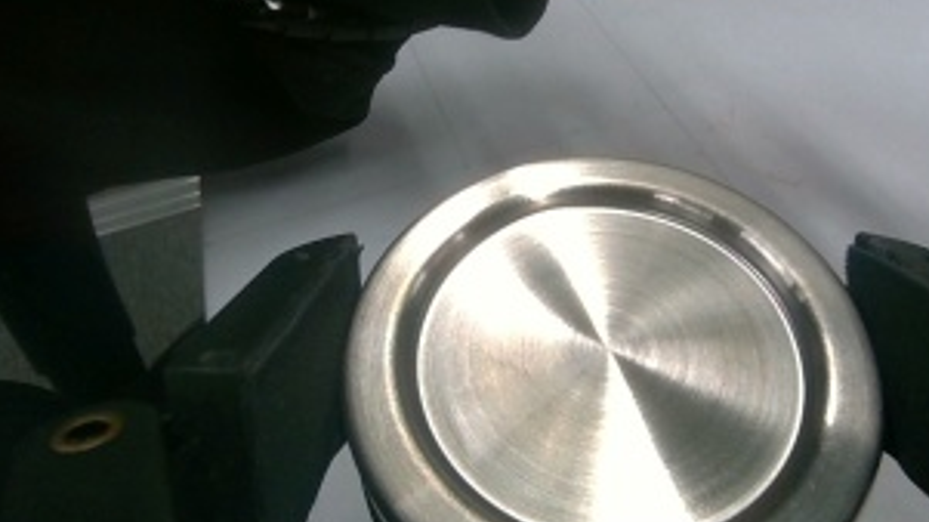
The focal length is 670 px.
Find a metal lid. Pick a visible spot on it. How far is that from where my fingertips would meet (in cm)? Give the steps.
Where the fingertips would meet: pixel (595, 276), depth ≈ 11.2 cm
Metal lid: pixel (612, 390), depth ≈ 7.9 cm
Ahead = object depth - fingertip depth = 7.9 - 11.2 = -3.3 cm
Right of the fingertips ≈ 0.0 cm
Down from the fingertips ≈ 1.2 cm
Distance = √(ahead² + right² + down²) = √((-3.3)² + 0.0² + 1.2²) = 3.5 cm
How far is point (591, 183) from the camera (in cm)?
9.4
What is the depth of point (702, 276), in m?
0.087
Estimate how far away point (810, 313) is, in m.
0.084
